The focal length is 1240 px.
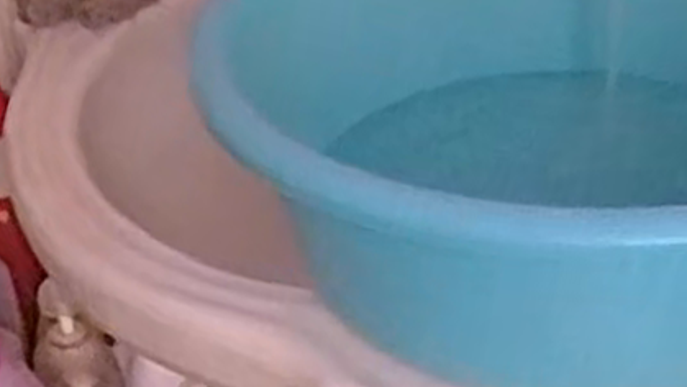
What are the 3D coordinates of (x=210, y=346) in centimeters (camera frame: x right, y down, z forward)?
(-6.6, 7.6, 61.5)

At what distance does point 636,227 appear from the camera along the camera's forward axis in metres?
0.423

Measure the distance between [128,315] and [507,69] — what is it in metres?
0.253

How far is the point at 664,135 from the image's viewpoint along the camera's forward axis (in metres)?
0.699

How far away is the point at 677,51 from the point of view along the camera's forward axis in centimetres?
68.4

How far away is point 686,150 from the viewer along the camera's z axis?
696mm

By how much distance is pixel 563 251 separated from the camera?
0.431 meters

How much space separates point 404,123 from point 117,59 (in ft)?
0.829

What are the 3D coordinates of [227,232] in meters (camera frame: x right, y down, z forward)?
(-0.074, 0.025, 0.794)

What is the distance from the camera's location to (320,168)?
46.7cm

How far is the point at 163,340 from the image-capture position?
640 mm

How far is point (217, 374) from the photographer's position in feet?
2.043

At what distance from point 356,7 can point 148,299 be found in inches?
7.66

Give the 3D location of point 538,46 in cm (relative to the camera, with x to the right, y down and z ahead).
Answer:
(11.0, -8.2, 70.6)

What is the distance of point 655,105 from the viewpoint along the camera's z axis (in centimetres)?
69.9
